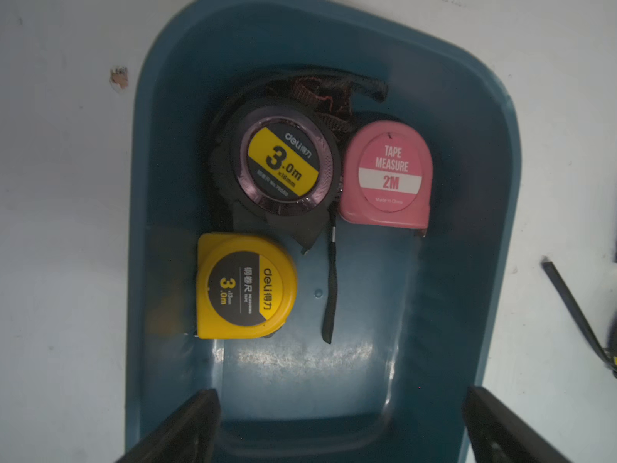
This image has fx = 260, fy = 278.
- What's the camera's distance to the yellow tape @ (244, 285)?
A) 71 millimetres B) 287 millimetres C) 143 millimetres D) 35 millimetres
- C
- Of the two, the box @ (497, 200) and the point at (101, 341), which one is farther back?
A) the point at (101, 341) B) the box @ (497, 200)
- A
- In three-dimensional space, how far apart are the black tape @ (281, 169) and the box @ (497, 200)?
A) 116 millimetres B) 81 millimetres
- A
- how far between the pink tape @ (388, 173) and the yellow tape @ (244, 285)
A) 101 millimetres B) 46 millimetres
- A
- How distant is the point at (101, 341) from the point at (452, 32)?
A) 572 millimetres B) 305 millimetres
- B
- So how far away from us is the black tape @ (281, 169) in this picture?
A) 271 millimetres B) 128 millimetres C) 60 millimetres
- B
